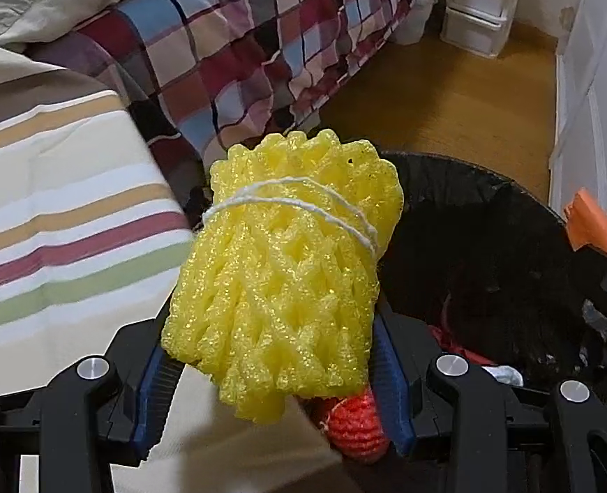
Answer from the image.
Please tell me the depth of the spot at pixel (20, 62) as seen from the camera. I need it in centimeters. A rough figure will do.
23
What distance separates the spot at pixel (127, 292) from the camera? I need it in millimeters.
159
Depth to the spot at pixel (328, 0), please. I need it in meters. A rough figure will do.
0.72
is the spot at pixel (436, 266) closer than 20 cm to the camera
nope
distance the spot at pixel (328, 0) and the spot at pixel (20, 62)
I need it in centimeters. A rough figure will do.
65
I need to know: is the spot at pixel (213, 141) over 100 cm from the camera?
nope
